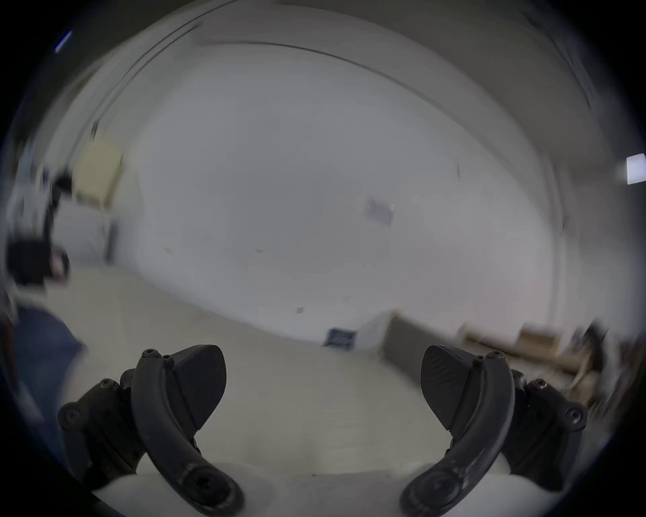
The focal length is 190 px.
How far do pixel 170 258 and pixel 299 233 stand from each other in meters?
0.893

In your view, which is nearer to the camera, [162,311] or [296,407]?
[296,407]

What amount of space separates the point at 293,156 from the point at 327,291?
3.047 feet

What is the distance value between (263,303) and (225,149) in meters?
1.074

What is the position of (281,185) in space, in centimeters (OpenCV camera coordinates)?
(-26.6, -47.0, 115.0)

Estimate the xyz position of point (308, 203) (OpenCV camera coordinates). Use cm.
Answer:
(-9.5, -35.1, 118.1)

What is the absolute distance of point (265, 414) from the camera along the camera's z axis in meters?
0.394

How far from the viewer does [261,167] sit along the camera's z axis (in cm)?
112.6

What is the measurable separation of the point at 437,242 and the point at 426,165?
0.679 m

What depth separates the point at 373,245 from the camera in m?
1.256

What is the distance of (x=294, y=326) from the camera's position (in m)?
1.146

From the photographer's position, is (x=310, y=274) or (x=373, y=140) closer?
(x=310, y=274)

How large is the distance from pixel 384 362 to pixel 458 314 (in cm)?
100.6

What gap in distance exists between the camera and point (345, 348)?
1.039 m

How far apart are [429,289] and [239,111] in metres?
2.017

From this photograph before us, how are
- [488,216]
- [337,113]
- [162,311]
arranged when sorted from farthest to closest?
1. [488,216]
2. [337,113]
3. [162,311]

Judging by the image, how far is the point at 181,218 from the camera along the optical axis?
3.359 feet

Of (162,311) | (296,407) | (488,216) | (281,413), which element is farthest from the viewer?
(488,216)

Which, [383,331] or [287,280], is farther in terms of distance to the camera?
[383,331]

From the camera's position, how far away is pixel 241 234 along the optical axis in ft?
3.614

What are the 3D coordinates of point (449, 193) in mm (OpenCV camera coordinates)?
(1134, -586, 1409)

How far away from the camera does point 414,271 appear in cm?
131.1

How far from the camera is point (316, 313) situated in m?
1.175
